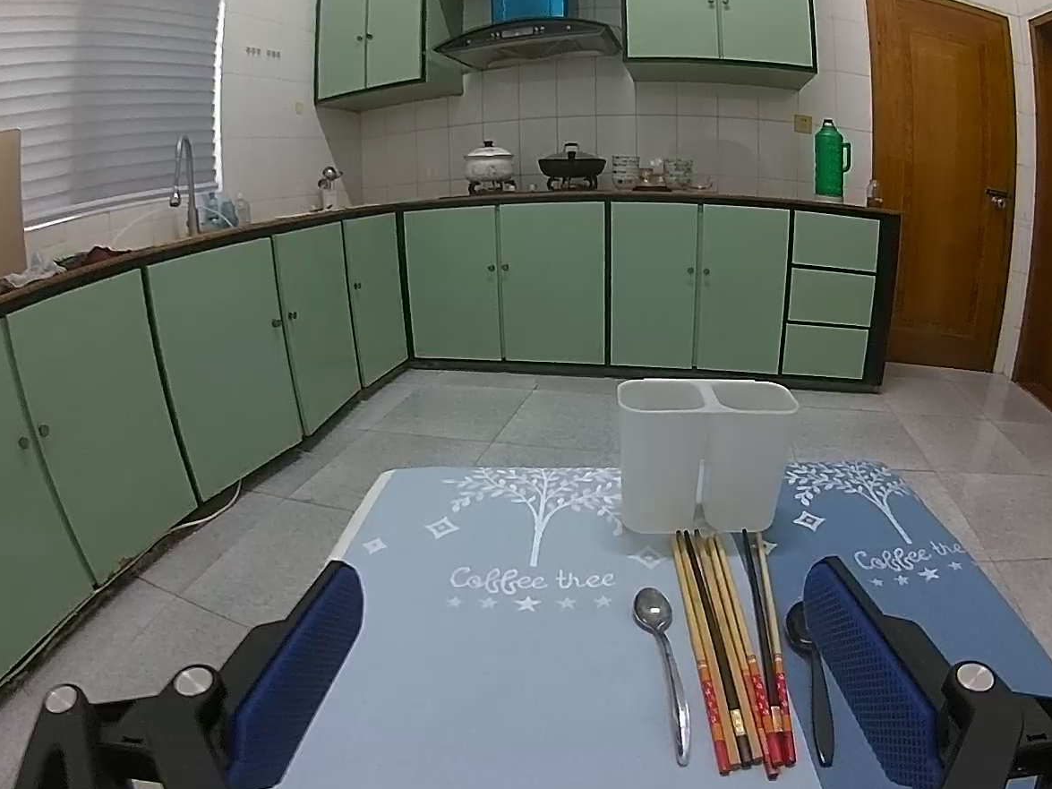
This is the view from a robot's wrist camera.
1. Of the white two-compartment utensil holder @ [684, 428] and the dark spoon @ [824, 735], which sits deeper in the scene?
the white two-compartment utensil holder
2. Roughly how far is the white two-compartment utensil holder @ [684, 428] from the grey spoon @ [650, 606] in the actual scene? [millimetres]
143 mm
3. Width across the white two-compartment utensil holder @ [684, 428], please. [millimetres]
142 mm
